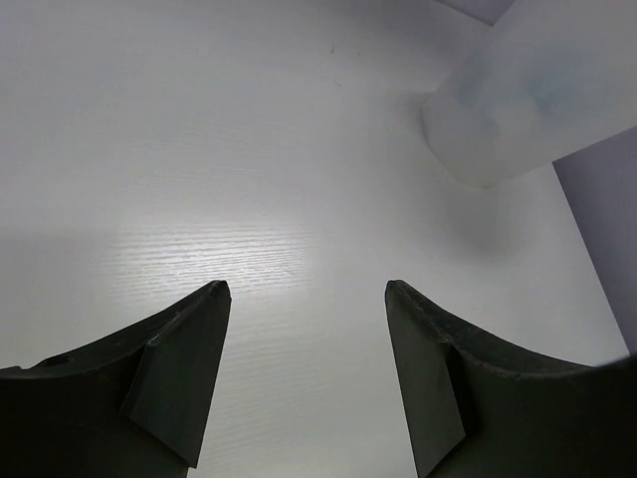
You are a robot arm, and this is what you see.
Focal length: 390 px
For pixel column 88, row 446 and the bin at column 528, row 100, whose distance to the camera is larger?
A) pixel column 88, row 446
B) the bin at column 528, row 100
B
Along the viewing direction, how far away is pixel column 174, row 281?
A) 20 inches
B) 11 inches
B
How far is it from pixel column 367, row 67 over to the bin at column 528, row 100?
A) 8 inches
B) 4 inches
A
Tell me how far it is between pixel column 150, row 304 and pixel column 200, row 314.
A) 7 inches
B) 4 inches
A
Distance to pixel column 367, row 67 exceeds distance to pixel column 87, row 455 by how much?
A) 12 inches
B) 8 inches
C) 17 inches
C
